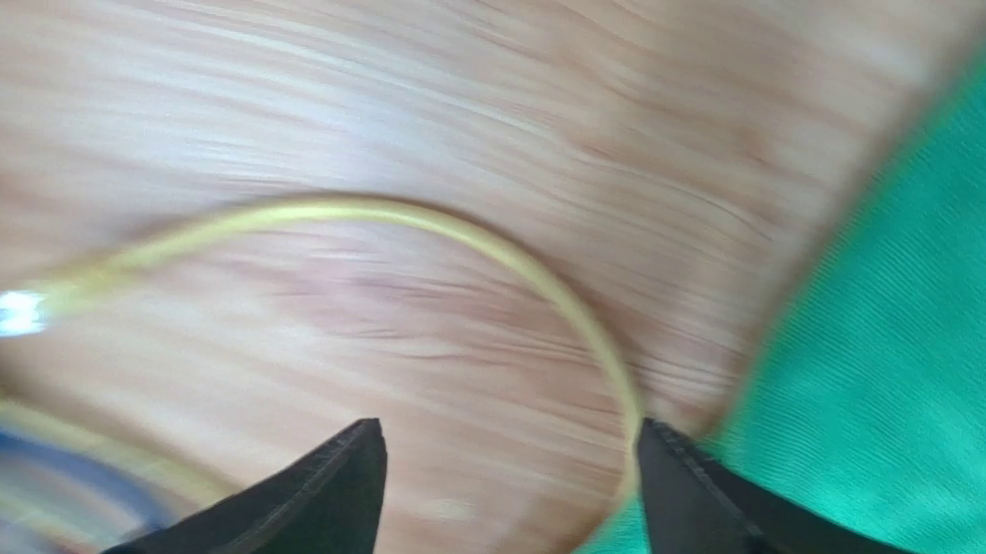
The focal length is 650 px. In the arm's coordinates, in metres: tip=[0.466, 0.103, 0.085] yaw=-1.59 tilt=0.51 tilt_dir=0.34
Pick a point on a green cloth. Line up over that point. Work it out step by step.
Green cloth: pixel (948, 414)
Going straight down, the gripper lands at: (548, 337)
Gap right in the picture ~ 0.113 m
Gap up in the picture ~ -0.011 m
Picture right, in the arm's axes = (cos(yaw), sin(yaw)) = (cos(-1.59), sin(-1.59)) = (-0.019, -1.000)
Picture up, in the arm's axes = (-sin(yaw), cos(yaw)) = (1.000, -0.019)
Move = gap right * picture right + gap up * picture up = 0.113 * (-0.019, -1.000) + (-0.011) * (1.000, -0.019) = (-0.013, -0.113) m
Target = tip + move = (0.466, 0.103) + (-0.013, -0.113) = (0.453, -0.010) m
Distance to move = sqrt((-0.013)**2 + (-0.113)**2) = 0.114 m
Already lined up (within 0.02 m)? 0.114 >= 0.02, so no
